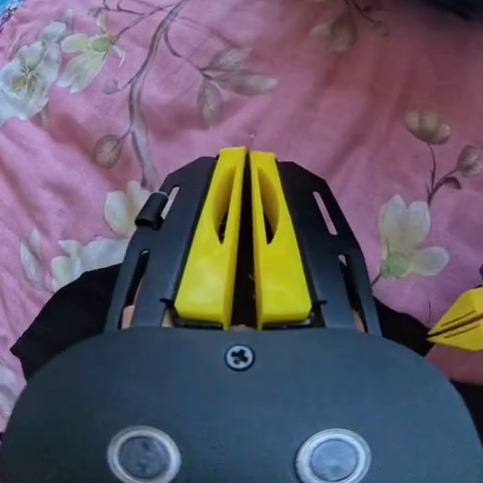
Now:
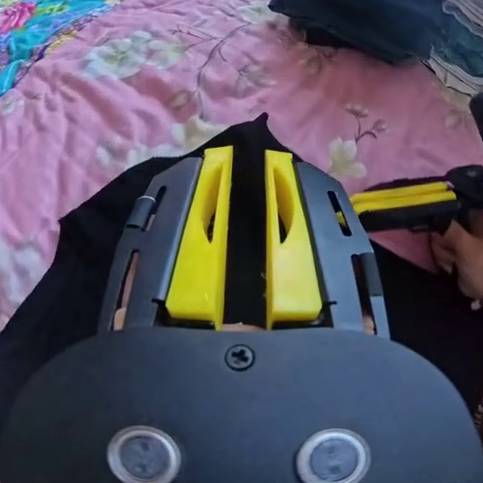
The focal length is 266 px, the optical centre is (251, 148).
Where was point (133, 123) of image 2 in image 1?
[47, 207]
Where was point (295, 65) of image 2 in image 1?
[309, 38]
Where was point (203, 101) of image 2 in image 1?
[142, 150]
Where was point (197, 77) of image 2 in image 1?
[128, 101]
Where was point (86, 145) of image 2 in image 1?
[8, 241]
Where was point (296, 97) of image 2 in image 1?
[318, 109]
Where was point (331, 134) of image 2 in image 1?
[385, 188]
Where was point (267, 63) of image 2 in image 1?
[256, 43]
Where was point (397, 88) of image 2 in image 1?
[482, 68]
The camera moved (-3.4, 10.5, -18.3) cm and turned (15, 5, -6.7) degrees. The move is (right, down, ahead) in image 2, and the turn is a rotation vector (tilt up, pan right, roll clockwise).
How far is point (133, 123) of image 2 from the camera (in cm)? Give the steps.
Same point in image 1: (47, 207)
Lens distortion: too large to triangulate
Depth by eye ≈ 33.4 cm
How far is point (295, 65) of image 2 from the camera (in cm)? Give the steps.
Same point in image 1: (309, 38)
Lens distortion: too large to triangulate
Depth by eye ≈ 42.5 cm
